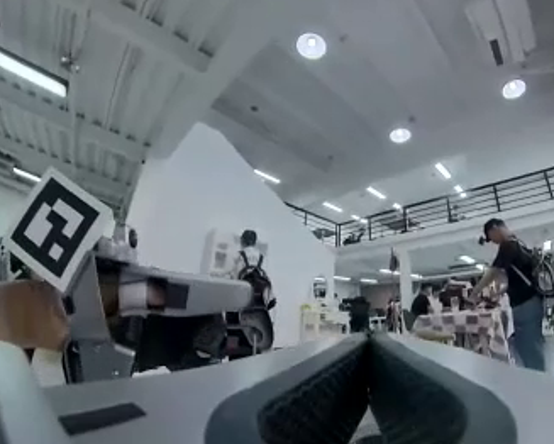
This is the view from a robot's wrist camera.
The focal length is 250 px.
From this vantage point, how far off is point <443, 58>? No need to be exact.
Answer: I'd say 394 centimetres.
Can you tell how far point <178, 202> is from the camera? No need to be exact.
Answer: Roughly 369 centimetres.
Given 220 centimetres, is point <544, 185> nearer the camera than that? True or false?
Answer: false
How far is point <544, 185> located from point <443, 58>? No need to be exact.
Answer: I get 366 centimetres.
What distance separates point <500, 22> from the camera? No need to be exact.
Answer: Its depth is about 238 centimetres.
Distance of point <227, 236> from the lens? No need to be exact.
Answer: The camera is 404 centimetres from point <227, 236>.
